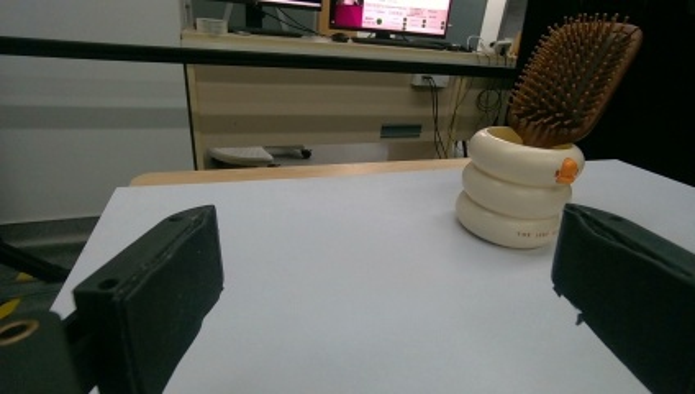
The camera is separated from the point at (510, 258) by 32.8 cm.
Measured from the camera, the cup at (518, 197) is 31.8 cm away.
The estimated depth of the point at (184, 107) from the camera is 129.8 cm.
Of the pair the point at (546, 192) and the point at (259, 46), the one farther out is the point at (259, 46).
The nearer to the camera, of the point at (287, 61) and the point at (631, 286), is the point at (631, 286).
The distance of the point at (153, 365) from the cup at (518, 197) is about 31.8 cm.
